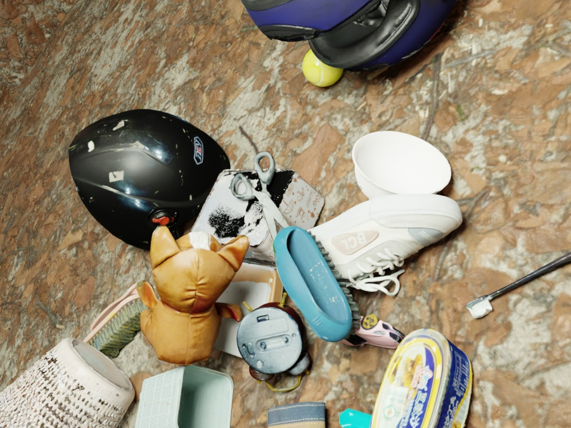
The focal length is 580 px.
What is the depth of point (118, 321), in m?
1.01
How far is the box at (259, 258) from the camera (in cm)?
84.7
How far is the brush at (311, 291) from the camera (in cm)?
64.5
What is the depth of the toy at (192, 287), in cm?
75.3
